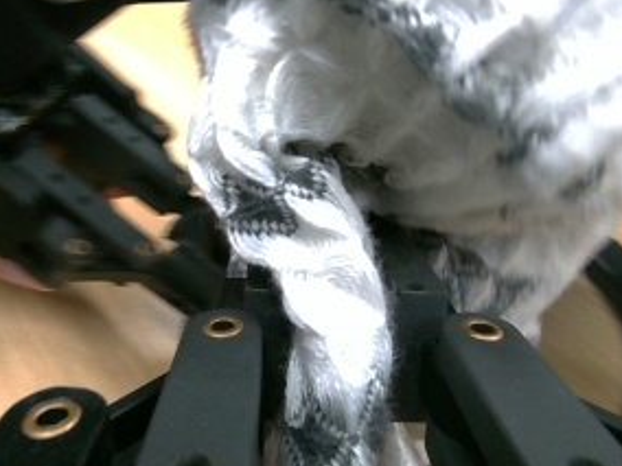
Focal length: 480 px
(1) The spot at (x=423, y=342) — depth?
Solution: Approximately 0.079 m.
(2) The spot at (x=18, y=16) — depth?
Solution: Approximately 0.104 m.
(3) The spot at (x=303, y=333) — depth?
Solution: Approximately 0.072 m.
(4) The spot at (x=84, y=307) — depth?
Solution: Approximately 0.202 m.
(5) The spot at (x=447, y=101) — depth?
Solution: Approximately 0.076 m.
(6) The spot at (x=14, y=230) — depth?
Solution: Approximately 0.122 m.
